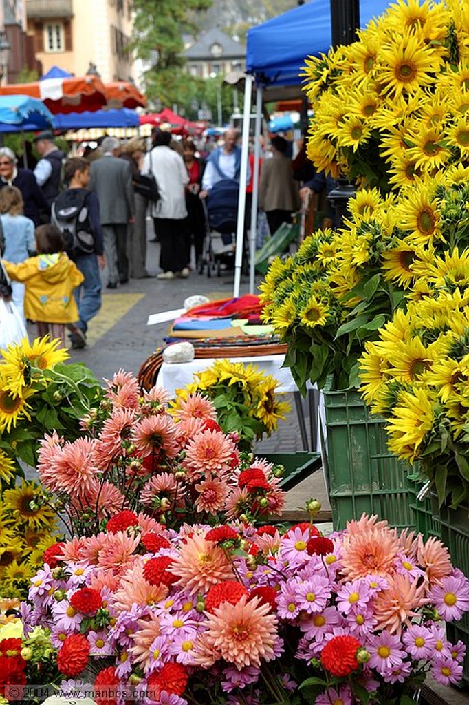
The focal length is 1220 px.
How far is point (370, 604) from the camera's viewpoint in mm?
2297

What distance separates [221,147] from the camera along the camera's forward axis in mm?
17672

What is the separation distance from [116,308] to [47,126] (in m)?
5.42

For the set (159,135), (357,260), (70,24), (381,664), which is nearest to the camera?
(381,664)

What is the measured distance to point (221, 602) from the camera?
2.25m

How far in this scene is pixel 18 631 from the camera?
2.94 m

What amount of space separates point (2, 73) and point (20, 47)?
6.41m

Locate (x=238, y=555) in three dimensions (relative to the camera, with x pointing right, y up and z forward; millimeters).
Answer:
(9, -393, 2365)

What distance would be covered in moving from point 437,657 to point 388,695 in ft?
0.43

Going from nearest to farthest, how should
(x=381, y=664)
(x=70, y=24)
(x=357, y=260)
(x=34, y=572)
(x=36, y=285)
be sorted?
(x=381, y=664), (x=357, y=260), (x=34, y=572), (x=36, y=285), (x=70, y=24)

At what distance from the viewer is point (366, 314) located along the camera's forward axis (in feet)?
9.98

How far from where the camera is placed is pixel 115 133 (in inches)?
1859

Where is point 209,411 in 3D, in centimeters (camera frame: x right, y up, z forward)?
(-7, -16, 335)

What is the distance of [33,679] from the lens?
277 centimetres

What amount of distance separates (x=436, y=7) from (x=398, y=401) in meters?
1.49

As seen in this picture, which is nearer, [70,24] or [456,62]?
[456,62]

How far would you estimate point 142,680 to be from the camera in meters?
2.31

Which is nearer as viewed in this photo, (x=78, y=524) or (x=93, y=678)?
(x=93, y=678)

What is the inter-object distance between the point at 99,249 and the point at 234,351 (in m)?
7.25

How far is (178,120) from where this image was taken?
39.2 m

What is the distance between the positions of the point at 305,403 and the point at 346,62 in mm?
5330

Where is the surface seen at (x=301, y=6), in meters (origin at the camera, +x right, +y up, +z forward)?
(0.56, 2.91, 10.27)
